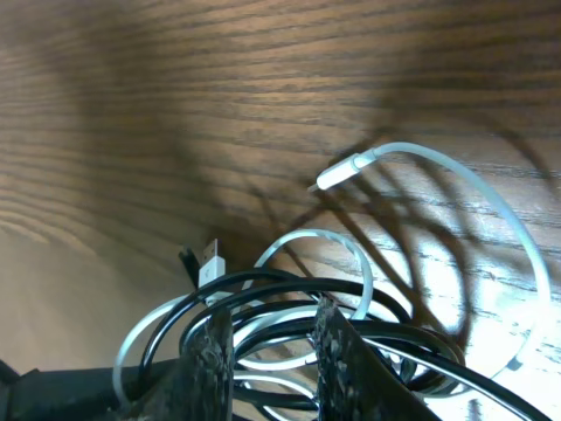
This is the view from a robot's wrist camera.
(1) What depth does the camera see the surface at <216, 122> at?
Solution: About 17.1 cm.
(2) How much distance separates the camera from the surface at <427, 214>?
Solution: I'd say 13.6 cm.
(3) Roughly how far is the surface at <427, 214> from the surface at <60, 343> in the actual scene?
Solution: Close to 33.9 cm.
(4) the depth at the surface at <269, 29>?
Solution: Roughly 14.5 cm.
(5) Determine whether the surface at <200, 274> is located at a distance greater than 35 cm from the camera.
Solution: no
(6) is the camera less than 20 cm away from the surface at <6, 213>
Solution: no
